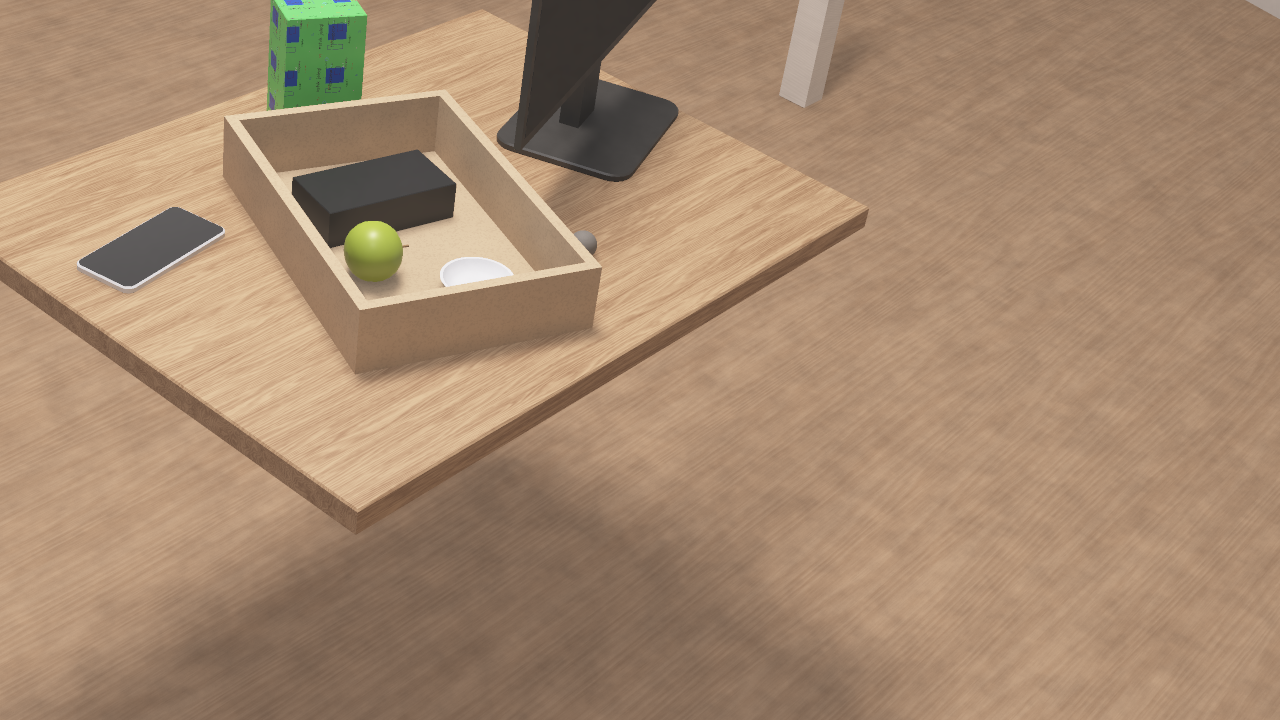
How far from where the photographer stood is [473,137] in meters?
2.034

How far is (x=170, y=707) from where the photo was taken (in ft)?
8.000

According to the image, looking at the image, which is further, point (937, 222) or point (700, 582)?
point (937, 222)

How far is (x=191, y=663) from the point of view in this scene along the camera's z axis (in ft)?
8.224

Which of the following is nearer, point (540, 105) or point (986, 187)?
point (540, 105)

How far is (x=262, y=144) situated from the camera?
2.013 metres

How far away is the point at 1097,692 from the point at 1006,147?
66.66 inches

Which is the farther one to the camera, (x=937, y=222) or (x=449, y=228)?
(x=937, y=222)

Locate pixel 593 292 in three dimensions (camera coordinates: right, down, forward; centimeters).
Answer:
(-4.7, -6.8, 186.7)

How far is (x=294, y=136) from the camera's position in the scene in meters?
2.027

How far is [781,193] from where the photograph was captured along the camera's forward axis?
2.181 m

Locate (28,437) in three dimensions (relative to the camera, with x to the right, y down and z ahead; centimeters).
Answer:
(-93.6, 11.9, 283.2)

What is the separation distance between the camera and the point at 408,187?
1.975 metres

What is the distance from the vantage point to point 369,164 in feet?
6.567

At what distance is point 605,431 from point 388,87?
96.1 cm

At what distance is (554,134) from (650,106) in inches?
6.11

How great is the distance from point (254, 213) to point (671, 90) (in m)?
2.239
